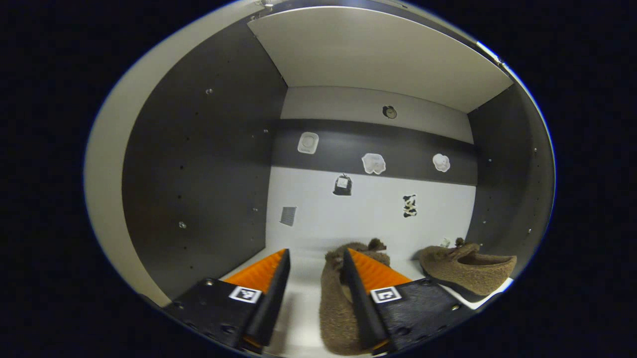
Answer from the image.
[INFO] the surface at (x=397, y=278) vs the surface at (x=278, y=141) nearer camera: the surface at (x=397, y=278)
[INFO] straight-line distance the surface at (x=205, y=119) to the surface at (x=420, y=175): 14.4 inches
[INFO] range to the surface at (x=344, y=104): 11.8 inches
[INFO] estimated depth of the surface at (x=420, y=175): 10.9 inches
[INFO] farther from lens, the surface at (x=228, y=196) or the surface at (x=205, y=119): the surface at (x=228, y=196)
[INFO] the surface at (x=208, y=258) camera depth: 5.6 inches
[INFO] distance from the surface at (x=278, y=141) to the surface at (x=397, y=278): 12.8 inches
